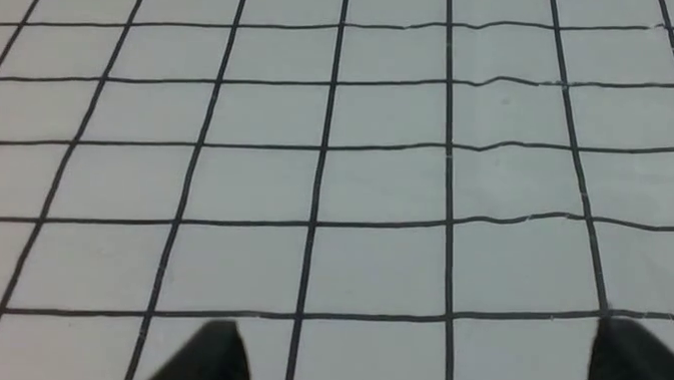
Query: What's the depth of point (368, 123) in this frame? Give it in mm. Leave out the unit.
Result: 347
Query: Is the camera more than 200 millimeters away from point (453, 123)? (Y/N)
Result: Y.
Query: From point (605, 57), how far is point (157, 19)? Give it in mm. Leave out the unit.
Result: 196
Query: what is distance of point (386, 150) to the camera
Give it in mm. Leave out the unit.
Result: 336
Query: What's the distance to point (194, 350) from the camera position? Give it in mm. Leave out the unit.
Result: 107
